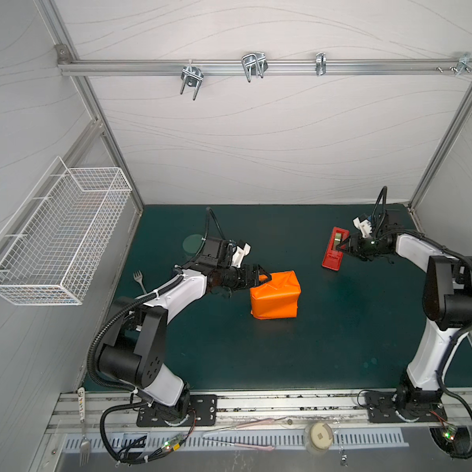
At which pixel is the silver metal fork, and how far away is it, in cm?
(138, 276), 99.9 cm
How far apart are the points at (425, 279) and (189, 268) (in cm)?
50.9
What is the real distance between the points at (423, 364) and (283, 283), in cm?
39.1
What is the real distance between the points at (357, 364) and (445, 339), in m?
0.321
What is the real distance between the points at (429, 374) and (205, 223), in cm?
62.8
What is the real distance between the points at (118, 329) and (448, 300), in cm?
58.2
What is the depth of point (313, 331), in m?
0.900
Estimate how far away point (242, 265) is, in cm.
81.8
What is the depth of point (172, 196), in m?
1.224
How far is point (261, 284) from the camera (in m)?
0.808
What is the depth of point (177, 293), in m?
0.556
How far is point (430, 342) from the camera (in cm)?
61.2
